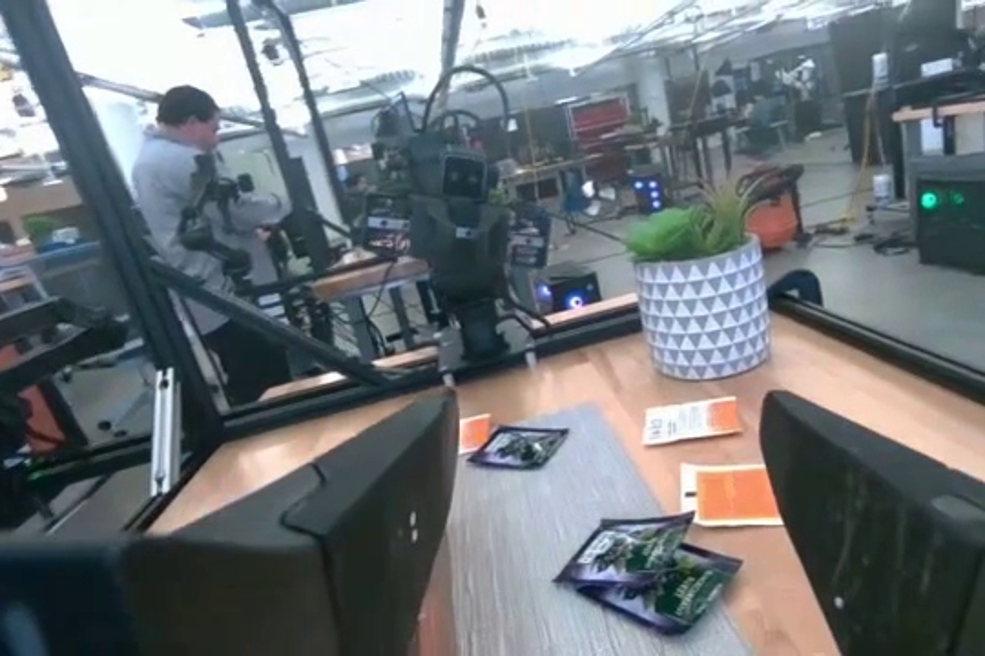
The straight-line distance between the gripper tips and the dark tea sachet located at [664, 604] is 0.257 meters.
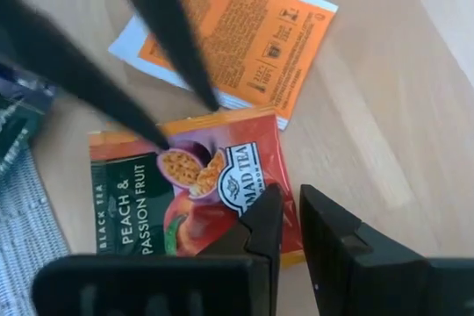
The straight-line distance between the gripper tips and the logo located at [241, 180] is 0.023 meters.
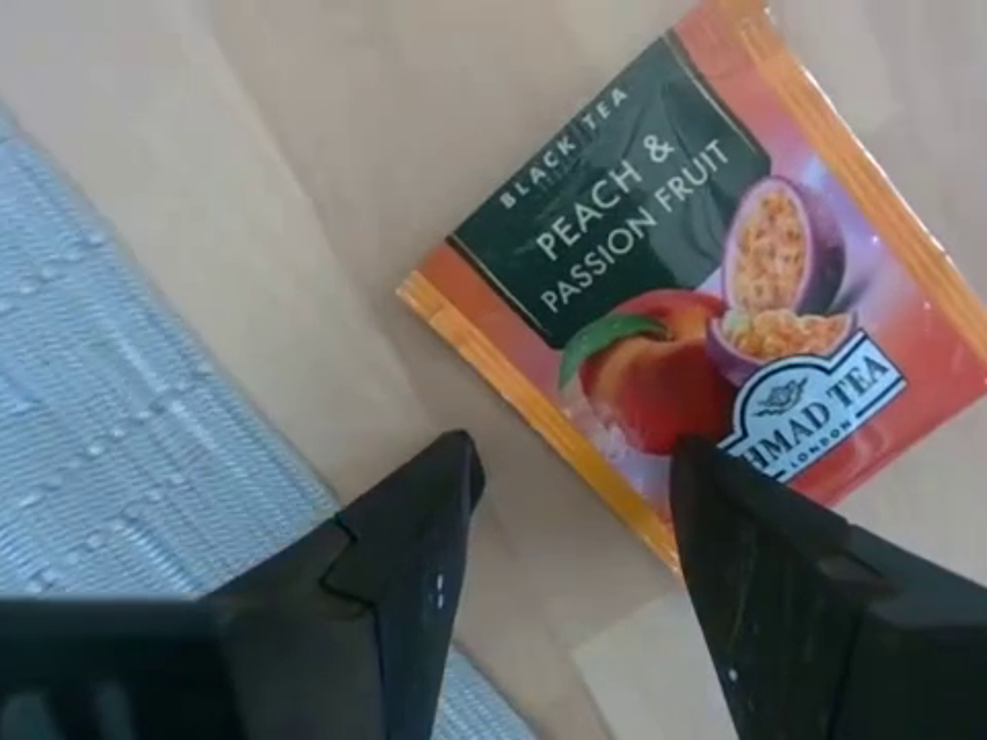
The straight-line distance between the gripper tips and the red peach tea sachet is 0.037 meters.
